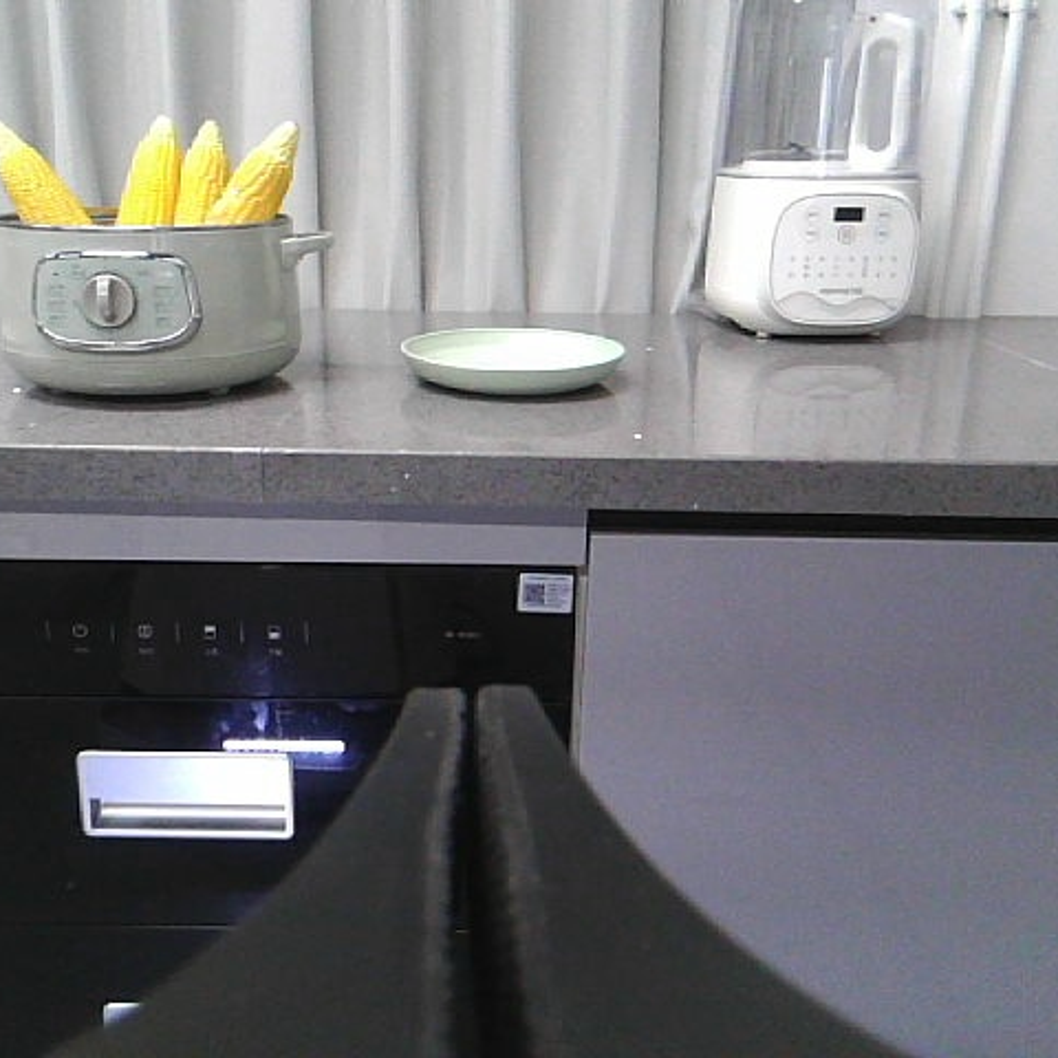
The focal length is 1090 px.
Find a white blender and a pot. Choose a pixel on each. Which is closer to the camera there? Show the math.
White blender: pixel (814, 221), depth ≈ 110.1 cm
Pot: pixel (109, 309), depth ≈ 80.0 cm
Compare the depths: 80.0 < 110.1
Closer to the camera: pot
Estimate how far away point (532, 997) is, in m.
0.065
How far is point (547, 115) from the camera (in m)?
1.286
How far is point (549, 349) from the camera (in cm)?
102.0
